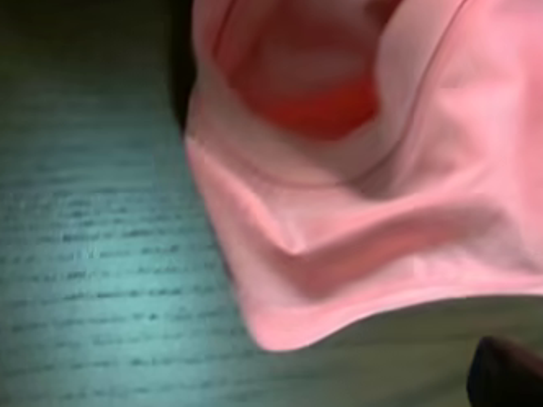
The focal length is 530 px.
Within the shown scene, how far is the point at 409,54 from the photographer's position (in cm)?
13.5

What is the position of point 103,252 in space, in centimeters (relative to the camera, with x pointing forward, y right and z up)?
(12.9, -4.2, -1.2)

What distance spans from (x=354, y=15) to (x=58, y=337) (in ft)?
0.360

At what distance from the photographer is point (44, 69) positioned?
10.7 cm

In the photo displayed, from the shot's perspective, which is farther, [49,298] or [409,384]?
[409,384]

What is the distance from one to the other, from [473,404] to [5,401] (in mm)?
114

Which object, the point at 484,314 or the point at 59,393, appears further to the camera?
the point at 484,314

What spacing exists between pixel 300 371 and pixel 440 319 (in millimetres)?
50

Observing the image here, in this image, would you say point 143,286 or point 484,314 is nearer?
point 143,286

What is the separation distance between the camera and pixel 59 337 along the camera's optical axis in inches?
5.33

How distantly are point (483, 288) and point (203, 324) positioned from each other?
0.091 meters

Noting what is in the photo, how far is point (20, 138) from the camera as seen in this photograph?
111 millimetres

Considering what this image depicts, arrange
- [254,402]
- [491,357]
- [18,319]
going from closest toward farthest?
[491,357], [18,319], [254,402]

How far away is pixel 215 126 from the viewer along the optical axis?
4.86 inches

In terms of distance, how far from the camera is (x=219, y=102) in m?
0.122

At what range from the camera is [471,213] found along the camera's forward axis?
160mm

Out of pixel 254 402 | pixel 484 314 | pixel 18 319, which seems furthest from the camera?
pixel 484 314

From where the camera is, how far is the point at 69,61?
10.8 centimetres

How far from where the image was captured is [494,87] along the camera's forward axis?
148 mm

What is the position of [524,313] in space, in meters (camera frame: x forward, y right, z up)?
(0.197, 0.087, -0.038)

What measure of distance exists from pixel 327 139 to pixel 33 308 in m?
0.085

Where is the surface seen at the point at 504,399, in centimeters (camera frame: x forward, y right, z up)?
(9.1, 3.7, -3.1)

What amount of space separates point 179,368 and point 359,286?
57mm
